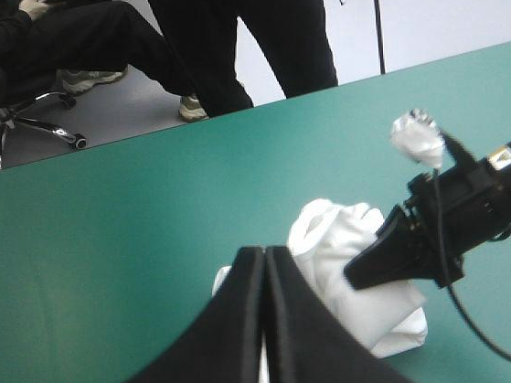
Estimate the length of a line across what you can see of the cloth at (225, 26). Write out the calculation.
Physical size: about 34.8 cm
Opposite edges: (169, 41), (322, 2)
Size in the image = sqrt((322 - 169)^2 + (41 - 2)^2) = 158 px
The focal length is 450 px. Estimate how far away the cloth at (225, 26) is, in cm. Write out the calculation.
Distance = focal length * physical size / size in the image = 450 * 34.8 / 158 = 99.1 cm
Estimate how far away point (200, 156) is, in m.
0.691
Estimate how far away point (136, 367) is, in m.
0.502
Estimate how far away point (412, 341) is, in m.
0.463
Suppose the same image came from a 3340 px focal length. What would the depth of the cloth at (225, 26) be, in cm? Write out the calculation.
Distance = focal length * physical size / size in the image = 3340 * 34.8 / 158 = 735.6 cm
